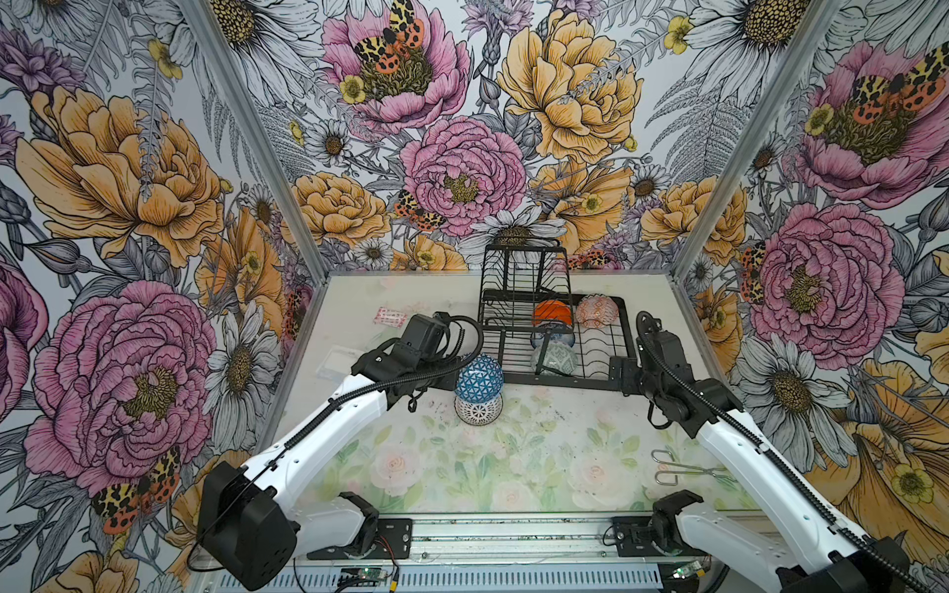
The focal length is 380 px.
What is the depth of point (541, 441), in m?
0.885
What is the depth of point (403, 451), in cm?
87.3
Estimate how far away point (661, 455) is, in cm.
86.3
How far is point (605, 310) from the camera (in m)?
1.088
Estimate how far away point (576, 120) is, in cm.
91.2
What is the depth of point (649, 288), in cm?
122.3
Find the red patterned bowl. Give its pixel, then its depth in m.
(595, 309), 1.098 m
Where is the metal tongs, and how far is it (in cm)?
(653, 451), 86.8 cm
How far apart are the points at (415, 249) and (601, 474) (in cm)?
82.9
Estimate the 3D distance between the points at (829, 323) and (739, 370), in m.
0.287
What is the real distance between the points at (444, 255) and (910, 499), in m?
1.135
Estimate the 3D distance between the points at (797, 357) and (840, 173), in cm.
37.6
